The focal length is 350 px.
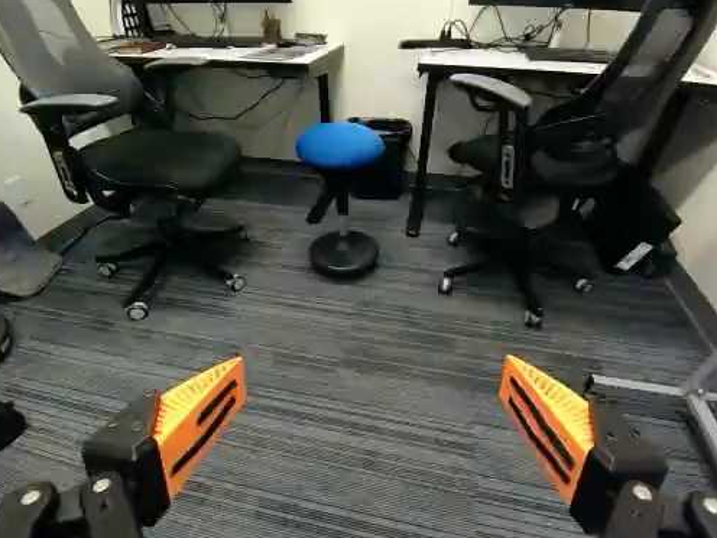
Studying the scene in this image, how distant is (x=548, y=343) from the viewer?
1.25 meters

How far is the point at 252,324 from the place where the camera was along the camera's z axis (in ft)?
4.38

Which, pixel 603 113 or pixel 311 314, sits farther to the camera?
pixel 311 314

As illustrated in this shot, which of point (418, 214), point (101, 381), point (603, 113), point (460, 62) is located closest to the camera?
point (603, 113)

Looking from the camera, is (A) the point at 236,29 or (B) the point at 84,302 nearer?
(B) the point at 84,302

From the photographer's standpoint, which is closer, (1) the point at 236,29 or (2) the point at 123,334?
(2) the point at 123,334

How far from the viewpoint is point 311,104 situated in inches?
84.09

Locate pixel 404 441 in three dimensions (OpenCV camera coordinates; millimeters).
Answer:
(133, 504, 971)

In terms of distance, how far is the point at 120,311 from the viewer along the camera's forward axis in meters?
1.38

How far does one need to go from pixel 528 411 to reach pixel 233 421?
1065 mm

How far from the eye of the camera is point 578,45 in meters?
1.63

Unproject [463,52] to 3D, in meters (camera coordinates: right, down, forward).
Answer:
(0.470, -0.969, 1.580)

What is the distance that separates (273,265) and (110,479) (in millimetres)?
1559

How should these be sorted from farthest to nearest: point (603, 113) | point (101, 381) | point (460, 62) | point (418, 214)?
point (418, 214), point (460, 62), point (101, 381), point (603, 113)

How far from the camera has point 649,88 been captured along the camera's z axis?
2.989ft

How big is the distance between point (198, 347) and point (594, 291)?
1652 millimetres

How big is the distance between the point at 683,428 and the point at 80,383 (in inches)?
75.77

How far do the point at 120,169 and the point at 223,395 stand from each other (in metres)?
1.24

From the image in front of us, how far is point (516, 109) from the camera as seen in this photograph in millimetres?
975

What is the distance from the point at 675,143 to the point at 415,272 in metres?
1.40

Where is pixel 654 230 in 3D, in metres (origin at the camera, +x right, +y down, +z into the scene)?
(1.275, -0.167, 1.454)

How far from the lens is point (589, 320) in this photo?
1345 millimetres

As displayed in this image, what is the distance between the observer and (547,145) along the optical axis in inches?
40.58
